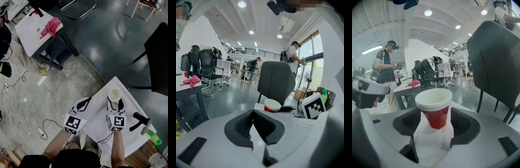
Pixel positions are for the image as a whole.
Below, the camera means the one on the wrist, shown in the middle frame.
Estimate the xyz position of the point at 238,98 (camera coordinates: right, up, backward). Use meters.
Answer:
(-0.495, -0.358, -1.075)

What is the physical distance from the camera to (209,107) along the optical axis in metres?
0.536

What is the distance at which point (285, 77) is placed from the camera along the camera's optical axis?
1.374 feet

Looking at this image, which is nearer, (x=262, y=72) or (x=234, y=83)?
(x=262, y=72)

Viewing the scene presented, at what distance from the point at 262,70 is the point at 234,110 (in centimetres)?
78.3

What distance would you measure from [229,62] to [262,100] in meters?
1.487

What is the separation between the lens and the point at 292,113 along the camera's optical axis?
14.3 centimetres

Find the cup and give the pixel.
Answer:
(272, 105)

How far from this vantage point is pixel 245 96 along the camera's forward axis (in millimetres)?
1264

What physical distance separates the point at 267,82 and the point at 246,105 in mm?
696

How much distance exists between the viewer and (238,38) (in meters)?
4.514

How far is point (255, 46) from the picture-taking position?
17.221ft

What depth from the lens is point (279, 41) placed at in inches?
171.14

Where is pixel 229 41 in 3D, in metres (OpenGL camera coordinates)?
(-3.757, 5.638, -4.514)

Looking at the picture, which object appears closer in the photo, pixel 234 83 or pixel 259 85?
pixel 259 85

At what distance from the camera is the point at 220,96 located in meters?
0.912

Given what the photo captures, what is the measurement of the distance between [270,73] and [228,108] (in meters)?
0.865

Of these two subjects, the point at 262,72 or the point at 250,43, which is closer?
the point at 262,72
